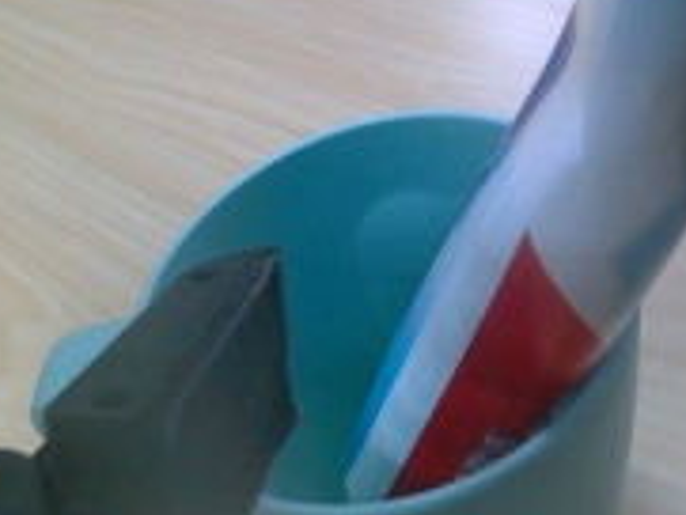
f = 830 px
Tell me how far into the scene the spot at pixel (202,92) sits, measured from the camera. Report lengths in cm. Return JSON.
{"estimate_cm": 38.6}
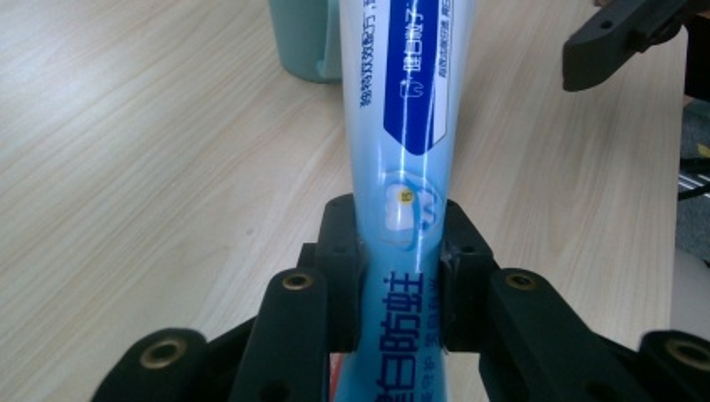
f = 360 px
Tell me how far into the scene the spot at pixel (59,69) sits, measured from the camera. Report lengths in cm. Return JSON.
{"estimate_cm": 24.9}
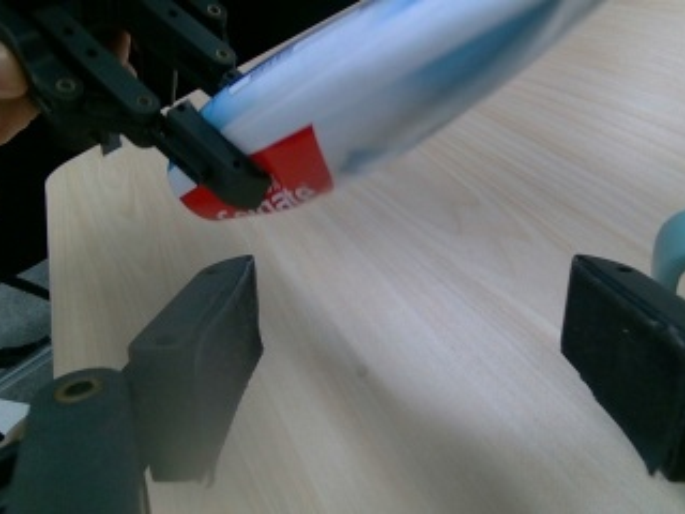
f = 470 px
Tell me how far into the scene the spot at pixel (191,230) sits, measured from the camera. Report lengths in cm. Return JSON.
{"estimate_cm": 34.5}
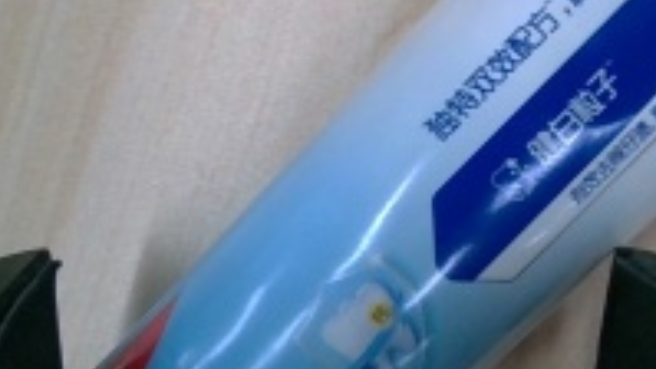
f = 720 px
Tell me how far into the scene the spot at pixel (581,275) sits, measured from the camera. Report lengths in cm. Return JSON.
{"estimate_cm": 9.2}
